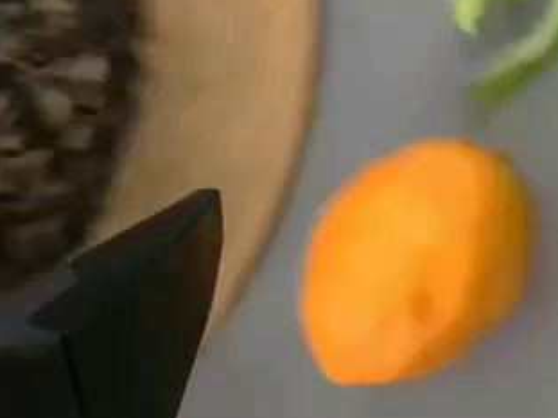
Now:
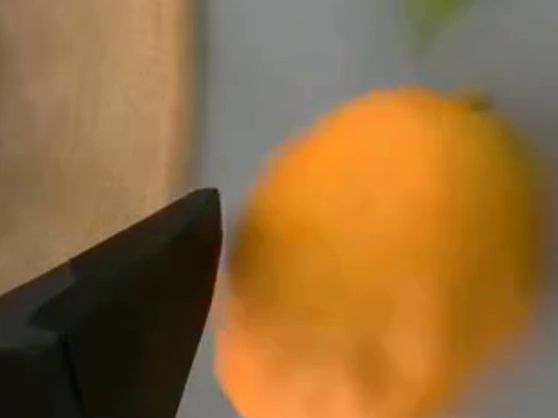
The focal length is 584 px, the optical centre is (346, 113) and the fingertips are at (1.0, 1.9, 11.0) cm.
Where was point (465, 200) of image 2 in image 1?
[494, 218]
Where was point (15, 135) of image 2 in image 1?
[159, 146]
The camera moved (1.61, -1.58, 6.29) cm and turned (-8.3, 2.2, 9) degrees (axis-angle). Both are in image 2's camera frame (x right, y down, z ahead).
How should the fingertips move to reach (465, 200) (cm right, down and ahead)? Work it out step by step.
In image 1: (494, 218)
Lens distortion: small
Without the rotation = (494, 218) rotated by (8.3, -2.2, -9) degrees = (476, 110)
Disparity in y = 110 − 200 = -90 px
Pixels from centre = 110 − 113 = -3 px
Depth = (focal length × move down − pixels from centre × move ahead) / disparity = (584 × (-1.58) − (-3) × 6.29) / (-90) = (-922.72 − (-18.87)) / (-90) = -903.85 / (-90) = 10.0 cm
Right of the camera = (x − centre x) × depth / focal length = (465 − 346) × 10.0 / 584 = 2.0 cm
Down from the camera = (y − centre y) × depth / focal length = (200 − 113) × 10.0 / 584 = 1.5 cm
From the fingertips = (right, down, depth) − fingertips = (2.0, 1.5, 10.0) − (1.0, 1.9, 11.0) = (1.0, -0.4, -1.0) cm
Is that point where the fingertips would close? yes
